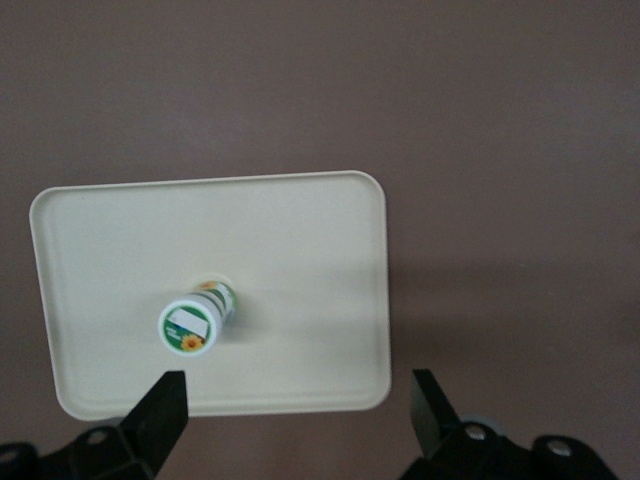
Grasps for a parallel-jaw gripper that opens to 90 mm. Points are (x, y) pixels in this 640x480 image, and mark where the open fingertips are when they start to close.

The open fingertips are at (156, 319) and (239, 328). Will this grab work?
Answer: Yes

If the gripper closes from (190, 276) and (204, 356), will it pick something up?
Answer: Yes

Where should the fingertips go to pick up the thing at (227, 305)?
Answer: [[170, 290], [226, 343]]

